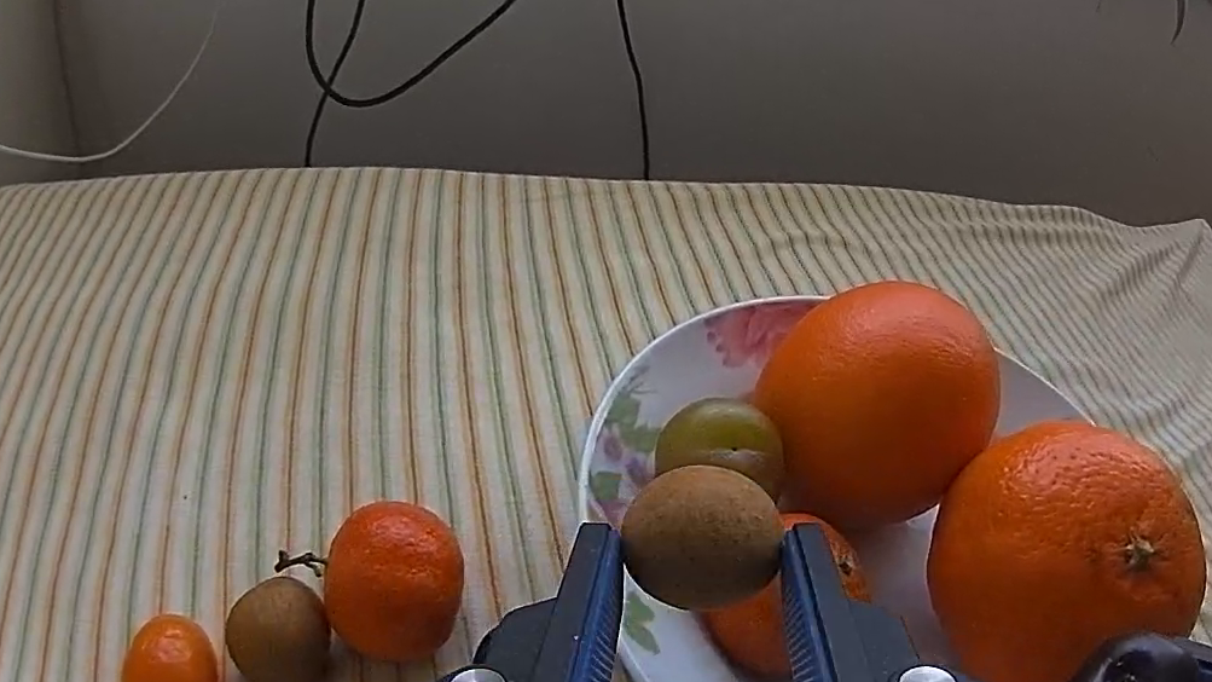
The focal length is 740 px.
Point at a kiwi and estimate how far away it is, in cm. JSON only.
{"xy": [700, 531], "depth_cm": 11.5}
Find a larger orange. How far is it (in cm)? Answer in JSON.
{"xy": [881, 388], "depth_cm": 17.8}
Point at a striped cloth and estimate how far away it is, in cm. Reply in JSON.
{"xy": [109, 394], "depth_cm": 18.5}
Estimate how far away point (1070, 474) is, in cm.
15.2
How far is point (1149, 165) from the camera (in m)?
0.628
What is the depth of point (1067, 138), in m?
0.580
